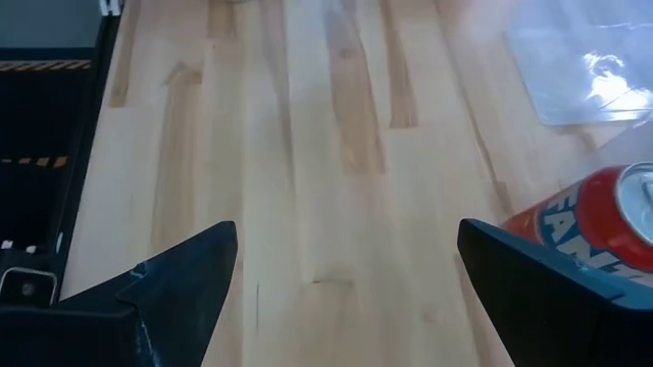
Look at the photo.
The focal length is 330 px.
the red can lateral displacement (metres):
right by 0.141
